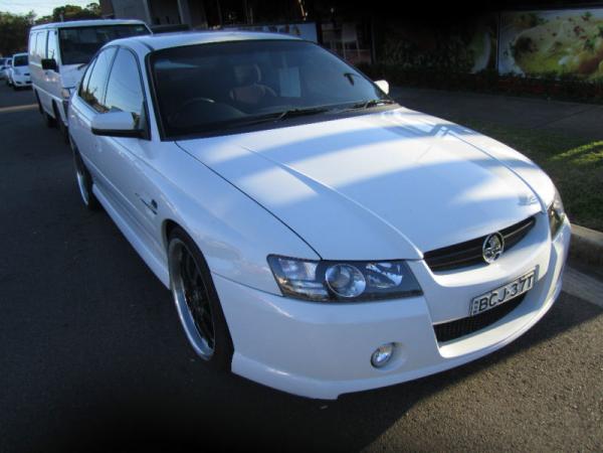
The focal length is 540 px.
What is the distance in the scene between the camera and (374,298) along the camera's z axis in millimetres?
2176

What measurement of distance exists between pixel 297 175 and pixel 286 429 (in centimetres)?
120

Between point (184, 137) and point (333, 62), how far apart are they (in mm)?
1494

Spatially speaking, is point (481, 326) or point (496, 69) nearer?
point (481, 326)

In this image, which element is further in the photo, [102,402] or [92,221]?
[92,221]

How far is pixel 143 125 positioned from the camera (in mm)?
3381

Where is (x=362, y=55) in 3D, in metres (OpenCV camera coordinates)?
(1.47, -4.12, 13.16)

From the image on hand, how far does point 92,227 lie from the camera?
17.4 ft

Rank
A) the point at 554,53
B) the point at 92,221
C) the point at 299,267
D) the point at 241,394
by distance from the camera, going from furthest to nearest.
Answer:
the point at 554,53
the point at 92,221
the point at 241,394
the point at 299,267

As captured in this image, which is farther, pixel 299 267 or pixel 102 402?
pixel 102 402

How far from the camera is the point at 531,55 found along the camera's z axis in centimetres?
891

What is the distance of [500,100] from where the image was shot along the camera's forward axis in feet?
28.7

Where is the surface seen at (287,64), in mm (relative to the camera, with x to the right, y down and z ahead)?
(-98, -1164, 3928)

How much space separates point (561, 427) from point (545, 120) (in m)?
5.61

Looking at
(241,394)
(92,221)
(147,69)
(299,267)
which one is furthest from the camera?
(92,221)

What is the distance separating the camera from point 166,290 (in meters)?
3.91

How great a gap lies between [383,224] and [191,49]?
2181 millimetres

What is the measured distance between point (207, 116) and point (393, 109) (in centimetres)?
133

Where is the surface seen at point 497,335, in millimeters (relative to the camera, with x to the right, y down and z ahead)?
(882, 490, 2445)

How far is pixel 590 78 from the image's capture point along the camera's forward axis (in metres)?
8.00

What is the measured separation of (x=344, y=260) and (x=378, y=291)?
0.61ft

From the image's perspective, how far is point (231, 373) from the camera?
2857mm

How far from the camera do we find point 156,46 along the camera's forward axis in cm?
379
